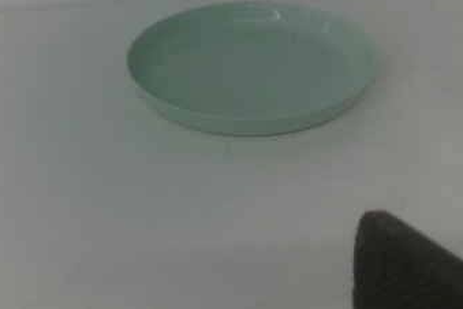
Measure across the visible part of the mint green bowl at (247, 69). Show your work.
Actual span ~ 18.1 cm
Opposite edges: (129, 69), (376, 69)
Span in pixels = 376 - 129 = 247 px
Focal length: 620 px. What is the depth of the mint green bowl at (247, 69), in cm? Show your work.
Depth = focal length * actual span / span in pixels = 620 * 18.1 / 247 = 45.4 cm
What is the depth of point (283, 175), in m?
0.369
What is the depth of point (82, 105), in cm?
45.5
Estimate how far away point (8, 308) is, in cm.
30.3
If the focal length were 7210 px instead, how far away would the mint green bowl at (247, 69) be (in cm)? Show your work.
Depth = focal length * actual span / span in pixels = 7210 * 18.1 / 247 = 528.3 cm
